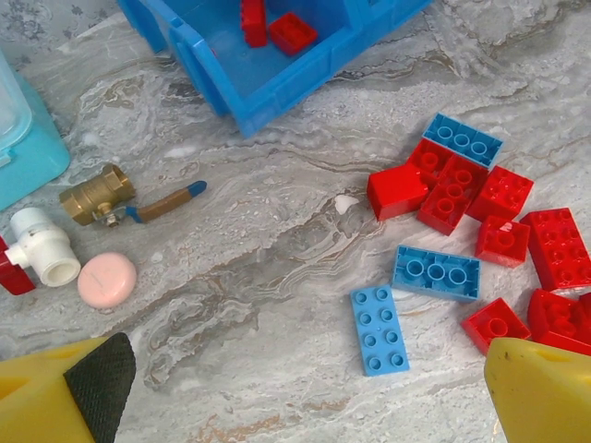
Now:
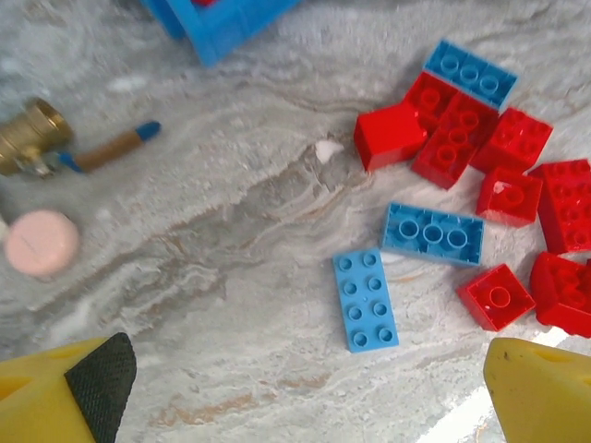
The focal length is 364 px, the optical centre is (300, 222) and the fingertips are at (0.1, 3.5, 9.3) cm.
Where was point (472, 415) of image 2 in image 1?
[481, 440]
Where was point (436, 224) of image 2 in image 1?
[438, 264]
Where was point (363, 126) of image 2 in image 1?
[374, 183]
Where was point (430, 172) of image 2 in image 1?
[433, 220]
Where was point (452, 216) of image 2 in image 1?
[452, 257]
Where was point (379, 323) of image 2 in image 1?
[392, 350]
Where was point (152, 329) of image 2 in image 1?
[194, 356]
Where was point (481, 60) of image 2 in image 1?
[471, 129]
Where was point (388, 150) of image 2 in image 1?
[395, 202]
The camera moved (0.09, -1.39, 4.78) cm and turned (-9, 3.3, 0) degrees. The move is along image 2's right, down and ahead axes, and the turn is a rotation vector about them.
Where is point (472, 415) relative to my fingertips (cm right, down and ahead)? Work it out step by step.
In image 1: (481, 440)
Lens distortion: small
Corrected for the turn = (481, 440) rotated by (9, -3.3, 0) degrees = (443, 364)
Disparity in y = 364 − 415 = -51 px
Pixels from centre = 364 − 222 = 142 px
Depth = (focal length × move down − pixels from centre × move ahead) / disparity = (364 × (-1.39) − 142 × 4.78) / (-51) = (-505.96 − 678.76) / (-51) = -1184.72 / (-51) = 23.2 cm
Right of the camera ≈ 11.1 cm
Down from the camera ≈ 12.6 cm
From the fingertips = (right, down, depth) − fingertips = (11.1, 12.6, 23.2) − (0.1, 3.5, 9.3) = (11.0, 9.1, 13.9) cm
Would the fingertips close on that exact spot? no
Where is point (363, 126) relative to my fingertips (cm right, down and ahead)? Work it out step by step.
In image 1: (374, 183)
Lens distortion: small, but the point shifts too little to triangulate reliably
Depth ≈ 25.0 cm
Right of the camera = (x − centre x) × depth / focal length = (363 − 300) × 25.0 / 364 = 4.3 cm
Down from the camera = (y − centre y) × depth / focal length = (126 − 222) × 25.0 / 364 = -6.6 cm
From the fingertips = (right, down, depth) − fingertips = (4.3, -6.6, 25.0) − (0.1, 3.5, 9.3) = (4.2, -10.1, 15.7) cm
Would the fingertips close on that exact spot? no
